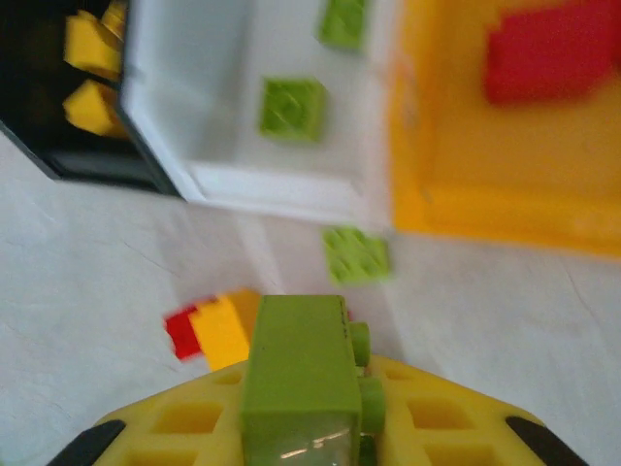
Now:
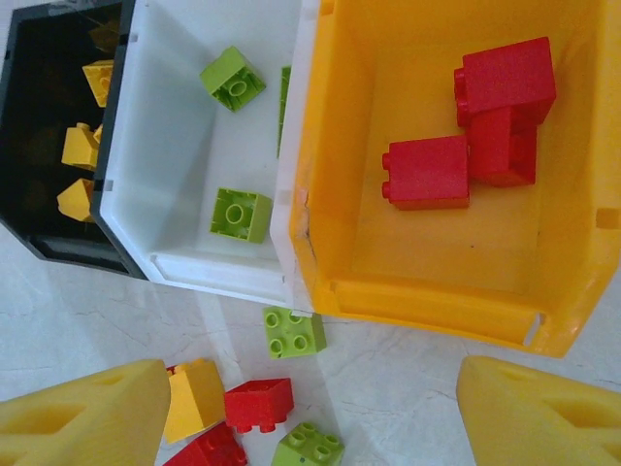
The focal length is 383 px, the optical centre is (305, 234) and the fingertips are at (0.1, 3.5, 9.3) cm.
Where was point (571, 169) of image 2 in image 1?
out of view
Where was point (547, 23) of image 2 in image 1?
out of view
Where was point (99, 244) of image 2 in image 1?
[121, 158]
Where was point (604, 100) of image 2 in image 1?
out of view
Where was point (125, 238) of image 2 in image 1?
[158, 143]
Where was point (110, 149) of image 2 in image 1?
[139, 23]
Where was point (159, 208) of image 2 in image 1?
[195, 108]
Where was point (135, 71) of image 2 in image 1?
out of view
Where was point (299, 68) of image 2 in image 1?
out of view
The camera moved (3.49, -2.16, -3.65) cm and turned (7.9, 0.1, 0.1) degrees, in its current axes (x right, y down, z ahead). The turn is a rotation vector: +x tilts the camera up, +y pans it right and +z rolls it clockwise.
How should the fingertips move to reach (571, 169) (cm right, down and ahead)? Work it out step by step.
Match in image 1: out of view, so can't triangulate
Depth: about 15.5 cm
Right of the camera: about 10.9 cm
Down from the camera: about -2.7 cm
From the fingertips = (right, down, depth) - fingertips = (10.9, -2.7, 15.5) - (0.1, 3.5, 9.3) = (10.8, -6.2, 6.2) cm
Between the fingers? no
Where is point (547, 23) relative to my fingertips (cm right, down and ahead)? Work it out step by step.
Match in image 1: out of view, so can't triangulate
Depth: about 18.8 cm
Right of the camera: about 12.0 cm
Down from the camera: about -10.5 cm
From the fingertips = (right, down, depth) - fingertips = (12.0, -10.5, 18.8) - (0.1, 3.5, 9.3) = (11.9, -14.0, 9.5) cm
Between the fingers? no
